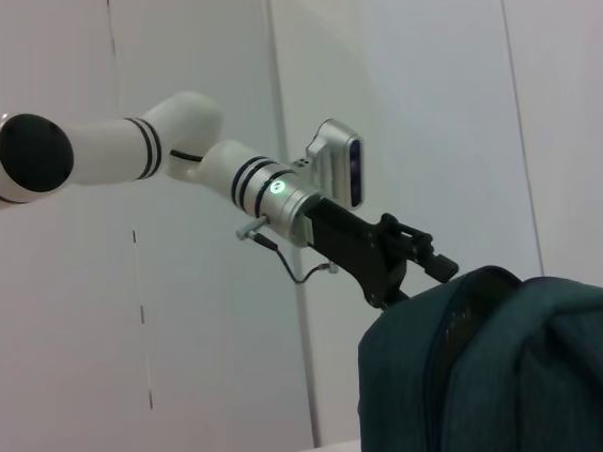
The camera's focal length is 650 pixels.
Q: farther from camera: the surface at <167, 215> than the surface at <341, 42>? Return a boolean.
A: True
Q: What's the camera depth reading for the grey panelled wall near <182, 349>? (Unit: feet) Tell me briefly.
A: About 4.7 ft.
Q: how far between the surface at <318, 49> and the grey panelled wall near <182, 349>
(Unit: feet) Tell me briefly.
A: About 2.3 ft, straight-line.
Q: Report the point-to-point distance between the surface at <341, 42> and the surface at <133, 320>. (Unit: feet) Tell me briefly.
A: About 2.4 ft, straight-line.
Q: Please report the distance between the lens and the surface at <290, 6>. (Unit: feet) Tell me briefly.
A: About 4.5 ft from the camera.
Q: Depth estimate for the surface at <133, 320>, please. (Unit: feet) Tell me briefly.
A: Looks like 4.7 ft.
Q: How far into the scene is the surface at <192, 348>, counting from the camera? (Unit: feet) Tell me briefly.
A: About 4.7 ft from the camera.
